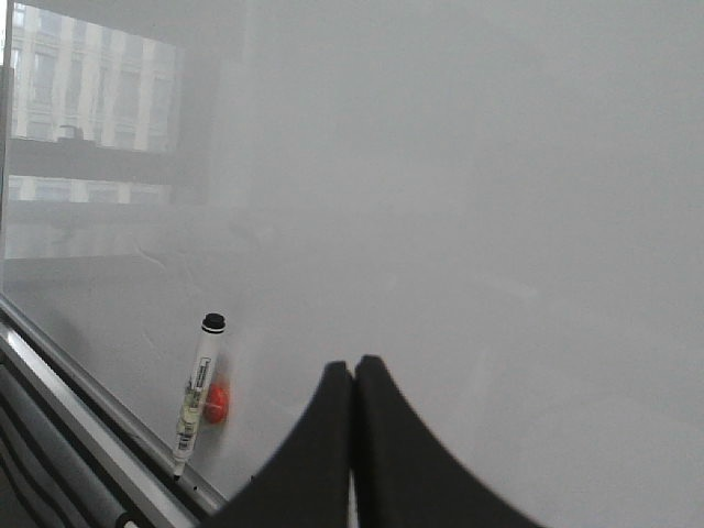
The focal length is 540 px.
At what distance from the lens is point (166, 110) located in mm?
437

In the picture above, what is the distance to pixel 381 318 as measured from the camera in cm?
29.7

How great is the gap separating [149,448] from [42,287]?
0.287m

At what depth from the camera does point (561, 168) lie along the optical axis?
0.226m

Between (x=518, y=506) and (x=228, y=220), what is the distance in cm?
25.7

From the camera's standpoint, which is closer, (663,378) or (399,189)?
(663,378)

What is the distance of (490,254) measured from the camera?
251 mm

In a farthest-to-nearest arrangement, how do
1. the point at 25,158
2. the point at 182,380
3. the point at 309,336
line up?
the point at 25,158
the point at 182,380
the point at 309,336

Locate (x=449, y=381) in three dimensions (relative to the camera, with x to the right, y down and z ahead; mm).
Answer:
(47, 65, 271)

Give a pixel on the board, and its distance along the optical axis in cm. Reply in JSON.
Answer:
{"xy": [462, 199], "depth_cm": 25.9}

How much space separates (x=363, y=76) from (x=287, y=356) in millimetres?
180

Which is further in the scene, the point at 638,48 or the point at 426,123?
the point at 426,123

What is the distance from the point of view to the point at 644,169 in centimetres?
20.5

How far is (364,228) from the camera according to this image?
0.991 ft

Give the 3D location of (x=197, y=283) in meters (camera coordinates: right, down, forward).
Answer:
(-0.123, 0.024, 0.417)

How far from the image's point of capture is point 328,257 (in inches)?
12.68

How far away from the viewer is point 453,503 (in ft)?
0.212

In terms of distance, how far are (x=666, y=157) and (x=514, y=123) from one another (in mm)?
63
